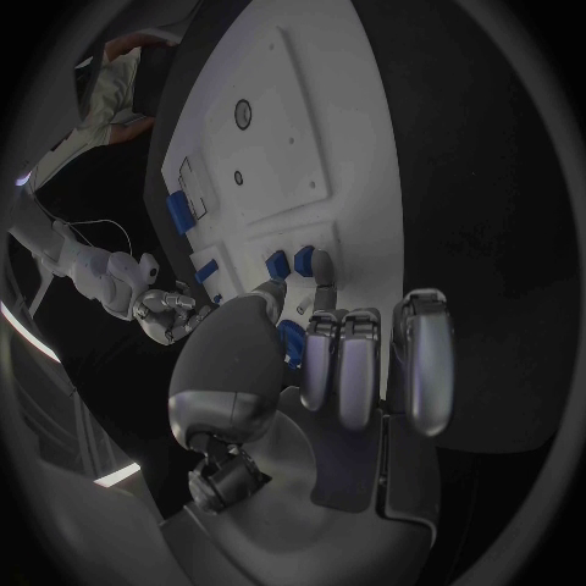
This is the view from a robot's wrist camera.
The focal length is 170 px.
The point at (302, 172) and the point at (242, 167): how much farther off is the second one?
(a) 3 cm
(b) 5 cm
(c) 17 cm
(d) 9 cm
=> a
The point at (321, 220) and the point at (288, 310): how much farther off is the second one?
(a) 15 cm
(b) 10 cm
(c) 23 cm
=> b
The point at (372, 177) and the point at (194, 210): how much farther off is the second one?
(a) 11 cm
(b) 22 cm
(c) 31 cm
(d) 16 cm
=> a
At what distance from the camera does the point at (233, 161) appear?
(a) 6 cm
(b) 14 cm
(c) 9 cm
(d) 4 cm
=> b
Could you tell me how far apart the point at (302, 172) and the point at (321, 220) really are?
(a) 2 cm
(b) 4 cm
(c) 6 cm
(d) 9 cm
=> b
